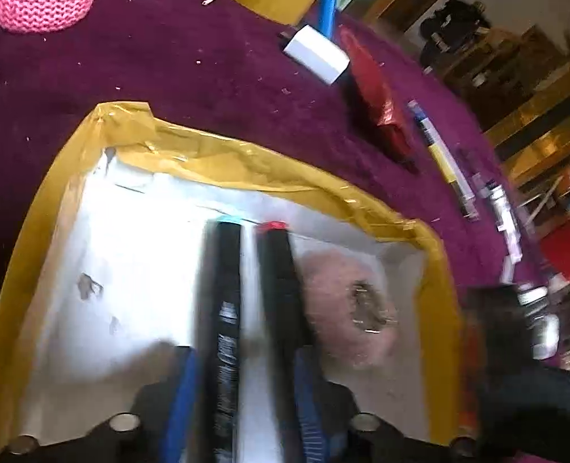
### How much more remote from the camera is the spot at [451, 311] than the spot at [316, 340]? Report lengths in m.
around 0.026 m

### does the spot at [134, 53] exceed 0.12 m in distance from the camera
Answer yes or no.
yes

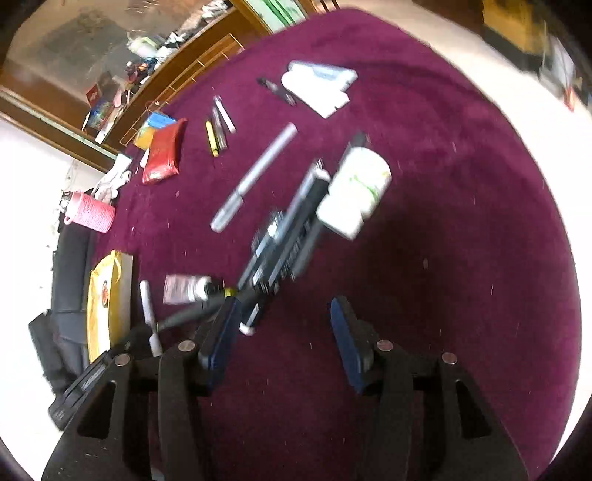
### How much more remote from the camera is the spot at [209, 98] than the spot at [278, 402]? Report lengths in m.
around 0.226 m

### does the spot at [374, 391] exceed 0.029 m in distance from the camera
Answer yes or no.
yes

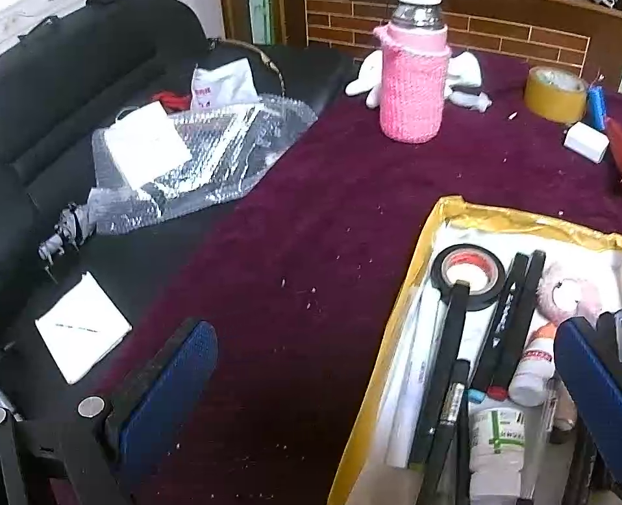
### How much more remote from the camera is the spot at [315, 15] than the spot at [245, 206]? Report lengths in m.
around 0.816 m

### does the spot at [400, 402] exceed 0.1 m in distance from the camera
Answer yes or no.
yes

